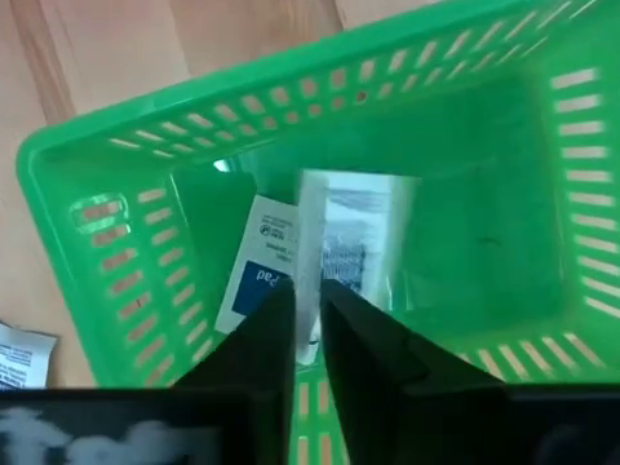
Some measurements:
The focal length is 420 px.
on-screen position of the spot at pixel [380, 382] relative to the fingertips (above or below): below
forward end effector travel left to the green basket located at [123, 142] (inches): 0.4
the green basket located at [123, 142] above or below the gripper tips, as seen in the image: above
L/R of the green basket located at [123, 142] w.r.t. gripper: left
